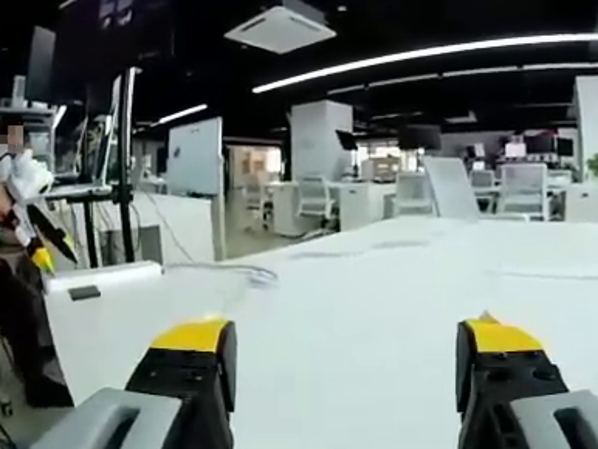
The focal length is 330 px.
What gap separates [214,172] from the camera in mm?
2437

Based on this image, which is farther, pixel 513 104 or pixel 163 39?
pixel 513 104

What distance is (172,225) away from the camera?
1.97 m

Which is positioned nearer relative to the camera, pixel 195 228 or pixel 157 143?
pixel 195 228

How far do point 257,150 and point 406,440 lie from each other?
5.04 m

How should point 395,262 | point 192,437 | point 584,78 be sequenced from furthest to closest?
point 584,78
point 395,262
point 192,437

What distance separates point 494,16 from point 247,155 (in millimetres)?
3998

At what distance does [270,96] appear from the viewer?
187.81 inches

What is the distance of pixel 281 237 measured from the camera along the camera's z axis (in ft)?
14.80

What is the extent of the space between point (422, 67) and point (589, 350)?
4.85 m

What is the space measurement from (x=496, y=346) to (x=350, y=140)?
4.90 m

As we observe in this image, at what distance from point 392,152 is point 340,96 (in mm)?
1233

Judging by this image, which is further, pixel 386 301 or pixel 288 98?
pixel 288 98

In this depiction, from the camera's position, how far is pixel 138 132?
15.503 ft

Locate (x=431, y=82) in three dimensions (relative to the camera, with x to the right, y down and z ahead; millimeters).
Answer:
(2057, -2207, 4472)

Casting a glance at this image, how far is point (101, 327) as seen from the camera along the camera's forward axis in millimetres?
328

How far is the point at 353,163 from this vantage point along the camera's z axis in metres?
4.81

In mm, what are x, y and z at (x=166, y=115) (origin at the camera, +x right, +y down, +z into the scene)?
(-2184, -1663, 4756)

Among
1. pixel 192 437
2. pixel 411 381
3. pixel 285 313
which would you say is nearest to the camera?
pixel 192 437

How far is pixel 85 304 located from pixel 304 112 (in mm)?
4802

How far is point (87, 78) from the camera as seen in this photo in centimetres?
86.8

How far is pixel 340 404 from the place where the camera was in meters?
0.22

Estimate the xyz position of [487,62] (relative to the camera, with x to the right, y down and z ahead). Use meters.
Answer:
(2.749, -2.346, 3.795)
